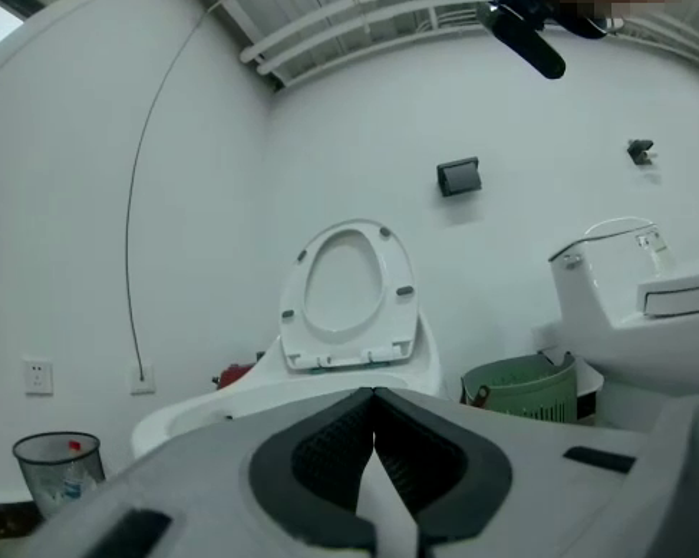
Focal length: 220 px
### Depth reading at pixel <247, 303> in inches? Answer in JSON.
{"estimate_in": 41.8}

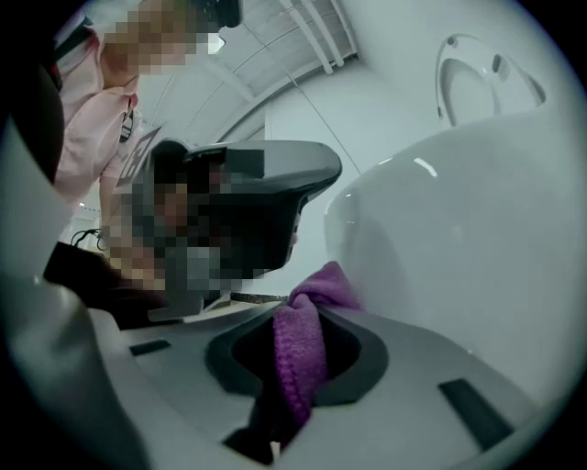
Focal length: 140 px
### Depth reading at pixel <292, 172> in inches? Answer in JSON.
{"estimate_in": 3.8}

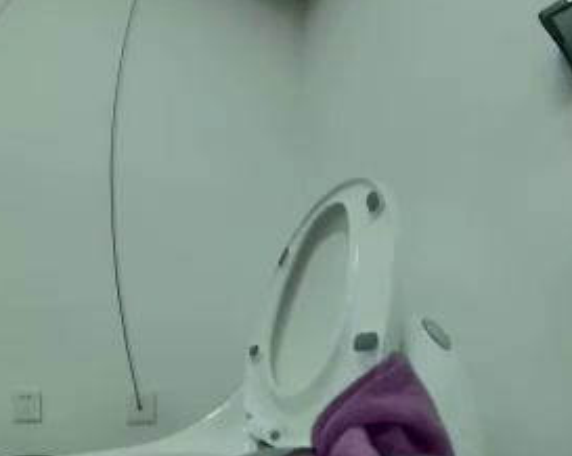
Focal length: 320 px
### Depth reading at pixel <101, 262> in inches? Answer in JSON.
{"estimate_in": 37.0}

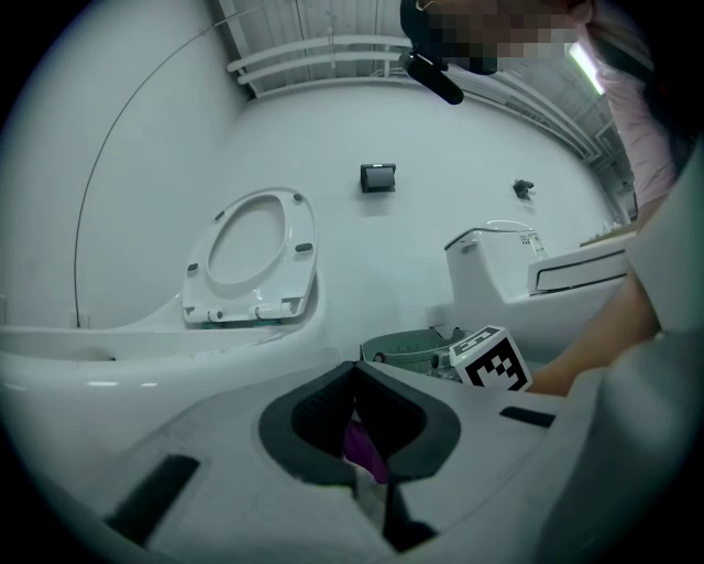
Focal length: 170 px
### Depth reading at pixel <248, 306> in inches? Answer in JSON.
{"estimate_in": 12.1}

